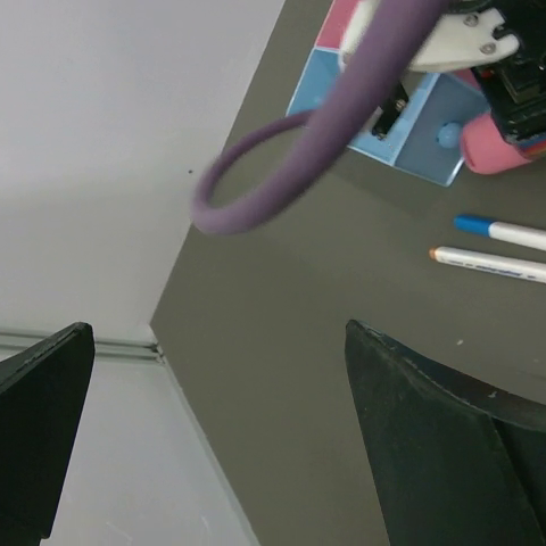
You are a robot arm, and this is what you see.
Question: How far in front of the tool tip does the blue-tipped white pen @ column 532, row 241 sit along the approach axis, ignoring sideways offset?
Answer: 138 mm

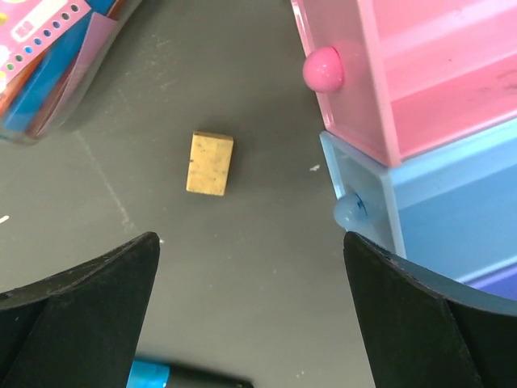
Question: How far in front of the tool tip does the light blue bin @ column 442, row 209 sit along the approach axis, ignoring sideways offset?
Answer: 51 mm

